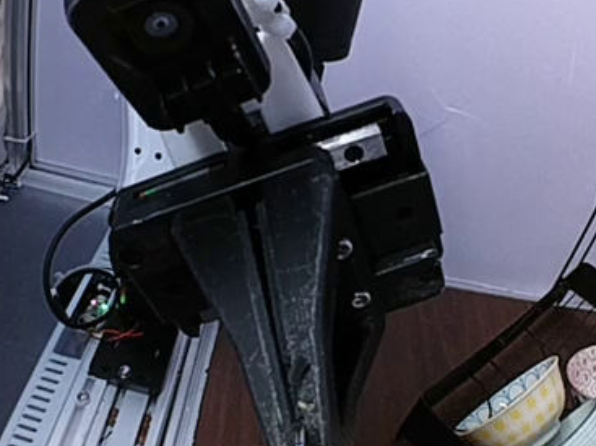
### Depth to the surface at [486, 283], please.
approx. 770 millimeters

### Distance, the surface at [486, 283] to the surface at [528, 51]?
approx. 341 millimeters

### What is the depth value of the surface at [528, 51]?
approx. 589 millimeters

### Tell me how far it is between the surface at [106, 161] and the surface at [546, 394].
approx. 587 millimeters

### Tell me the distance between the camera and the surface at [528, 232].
approx. 723 millimeters

